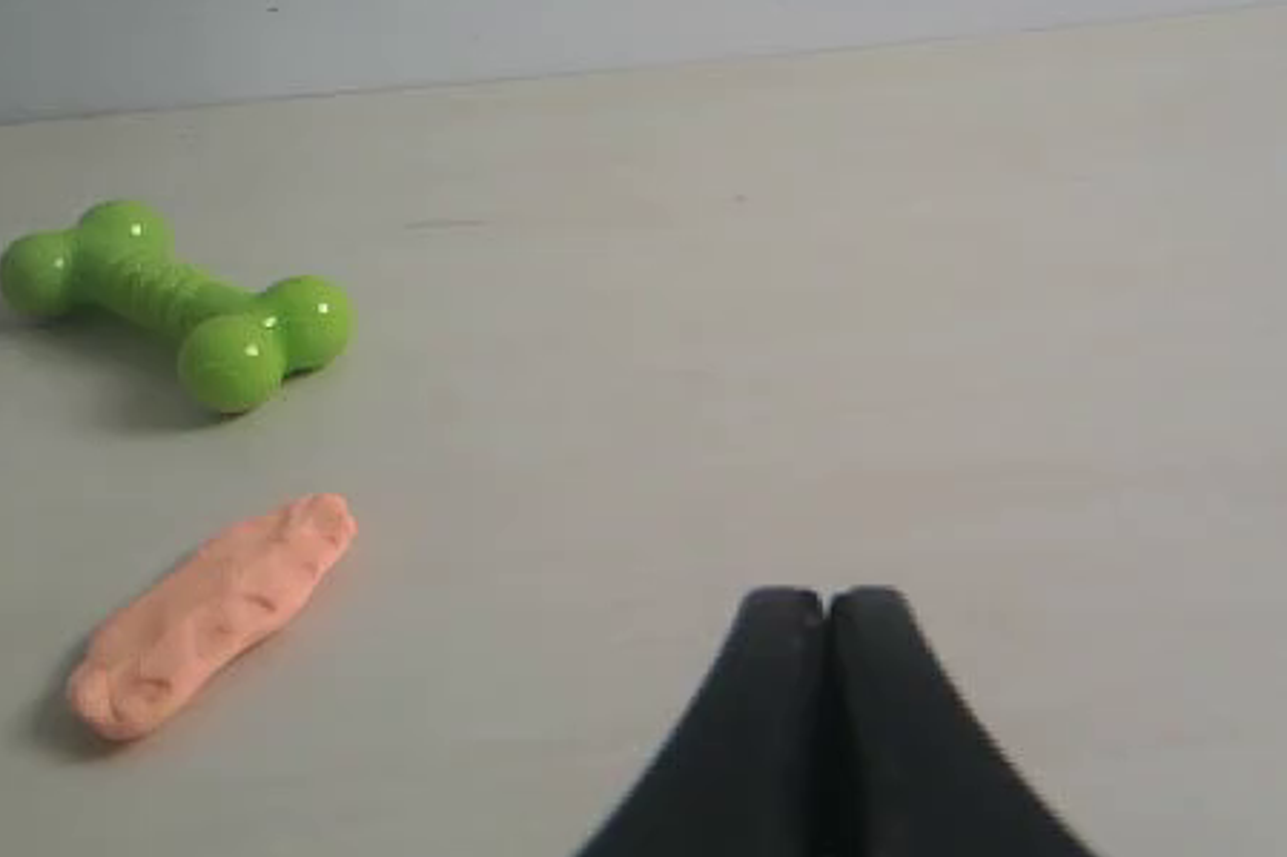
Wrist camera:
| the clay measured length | 85 mm. |
